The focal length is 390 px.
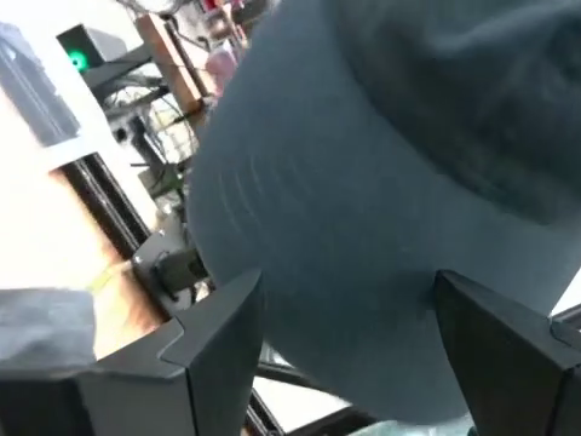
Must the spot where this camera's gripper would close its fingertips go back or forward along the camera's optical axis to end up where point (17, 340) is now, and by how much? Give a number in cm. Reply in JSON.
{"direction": "forward", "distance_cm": 20.8}

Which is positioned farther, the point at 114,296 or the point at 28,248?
the point at 114,296

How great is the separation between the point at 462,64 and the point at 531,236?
0.06 m

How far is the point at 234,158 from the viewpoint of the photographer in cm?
12.0

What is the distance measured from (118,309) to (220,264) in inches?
16.81

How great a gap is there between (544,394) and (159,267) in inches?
22.44

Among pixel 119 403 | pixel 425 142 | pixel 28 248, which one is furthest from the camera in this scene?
pixel 28 248

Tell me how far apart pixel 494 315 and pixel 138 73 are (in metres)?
1.82

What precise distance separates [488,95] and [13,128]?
20.60 inches

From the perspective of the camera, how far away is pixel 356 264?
112 mm

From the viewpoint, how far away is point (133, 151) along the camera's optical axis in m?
2.49

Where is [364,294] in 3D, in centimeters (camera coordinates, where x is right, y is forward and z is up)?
(2.2, 11.3, -2.3)

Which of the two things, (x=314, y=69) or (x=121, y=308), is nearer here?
(x=314, y=69)

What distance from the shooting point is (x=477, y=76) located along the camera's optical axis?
0.305 feet

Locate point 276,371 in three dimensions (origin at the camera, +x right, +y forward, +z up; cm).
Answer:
(-2.2, 64.8, -25.3)

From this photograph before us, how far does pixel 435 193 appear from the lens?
0.11 m

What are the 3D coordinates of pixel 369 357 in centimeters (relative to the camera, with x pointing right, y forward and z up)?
(2.5, 11.9, -4.3)

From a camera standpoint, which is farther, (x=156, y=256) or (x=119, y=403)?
(x=156, y=256)

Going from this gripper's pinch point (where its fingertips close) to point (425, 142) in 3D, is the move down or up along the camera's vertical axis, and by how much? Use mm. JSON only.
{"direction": "up", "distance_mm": 41}

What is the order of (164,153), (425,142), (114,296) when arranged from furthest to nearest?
(164,153)
(114,296)
(425,142)

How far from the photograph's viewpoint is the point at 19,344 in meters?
0.32

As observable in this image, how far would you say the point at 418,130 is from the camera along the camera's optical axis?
105 mm

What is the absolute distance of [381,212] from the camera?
10.9 centimetres

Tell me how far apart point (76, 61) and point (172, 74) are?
1.930 feet

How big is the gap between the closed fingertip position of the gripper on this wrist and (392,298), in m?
0.01

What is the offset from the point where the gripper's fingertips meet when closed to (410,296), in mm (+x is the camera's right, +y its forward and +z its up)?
(16, 4, -3)

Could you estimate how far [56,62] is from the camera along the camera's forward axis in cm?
60.5
